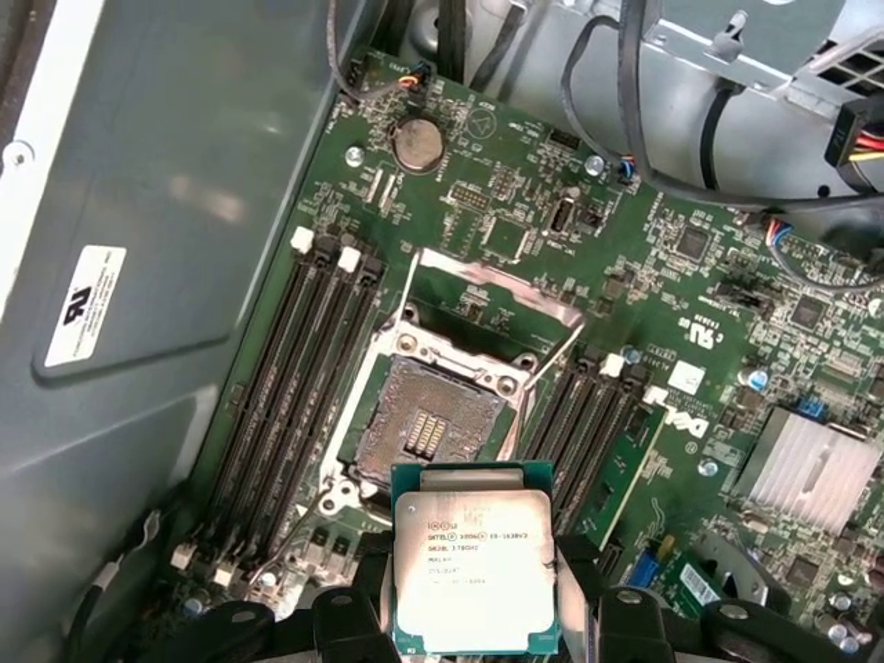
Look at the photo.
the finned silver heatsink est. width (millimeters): 48
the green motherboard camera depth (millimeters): 235
